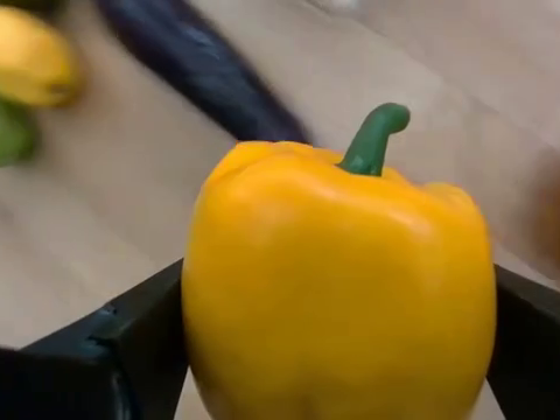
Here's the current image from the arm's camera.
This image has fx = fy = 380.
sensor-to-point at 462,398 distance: 7 cm
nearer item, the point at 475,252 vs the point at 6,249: the point at 475,252
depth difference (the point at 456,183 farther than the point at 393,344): 12 cm
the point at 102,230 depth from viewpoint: 26 cm
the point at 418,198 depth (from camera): 7 cm
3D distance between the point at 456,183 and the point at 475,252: 13 cm
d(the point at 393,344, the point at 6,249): 32 cm
